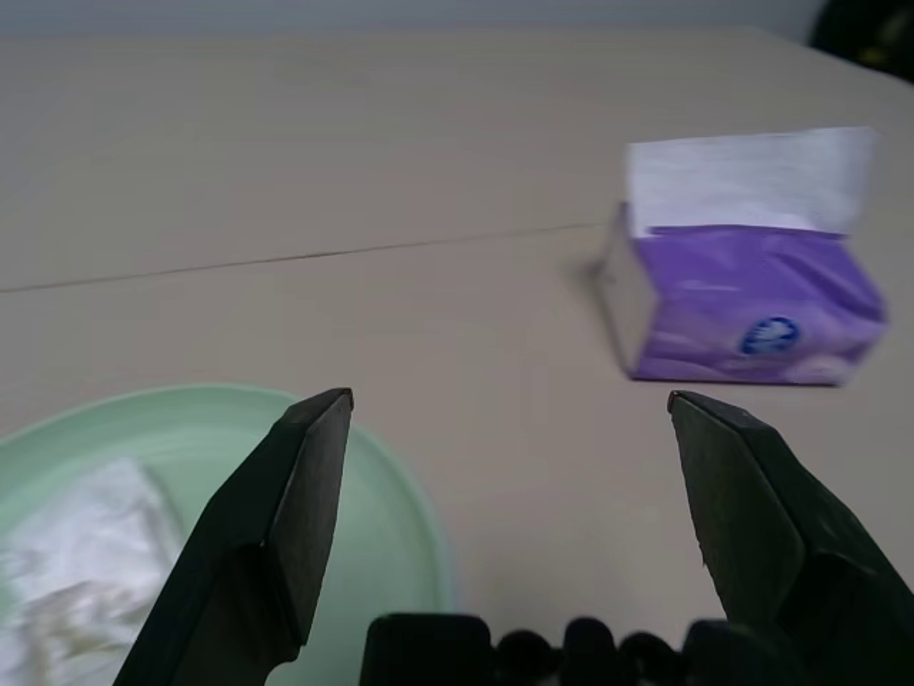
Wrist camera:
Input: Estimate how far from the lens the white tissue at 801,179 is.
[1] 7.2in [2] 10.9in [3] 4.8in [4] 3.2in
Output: 2
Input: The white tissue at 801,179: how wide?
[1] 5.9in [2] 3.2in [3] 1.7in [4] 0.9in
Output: 3
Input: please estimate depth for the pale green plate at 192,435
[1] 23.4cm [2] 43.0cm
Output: 1
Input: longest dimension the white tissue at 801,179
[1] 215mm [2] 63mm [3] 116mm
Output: 3
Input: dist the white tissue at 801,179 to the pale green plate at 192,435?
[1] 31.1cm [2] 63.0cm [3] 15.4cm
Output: 1
